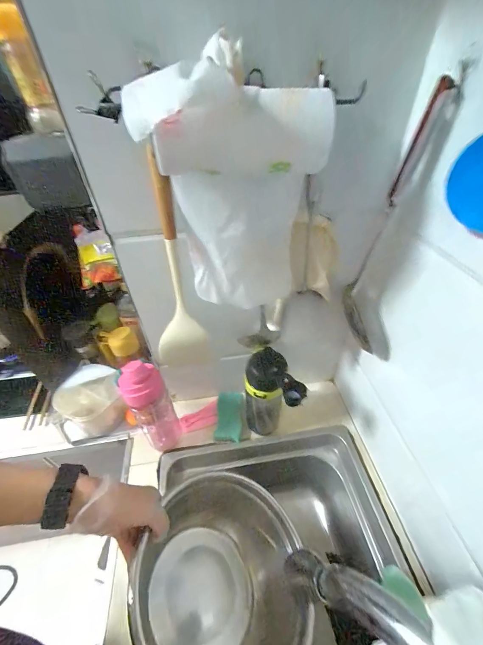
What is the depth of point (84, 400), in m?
0.62
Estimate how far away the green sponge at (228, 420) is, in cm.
66.6
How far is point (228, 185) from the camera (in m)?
0.30
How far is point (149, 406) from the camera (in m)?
0.53
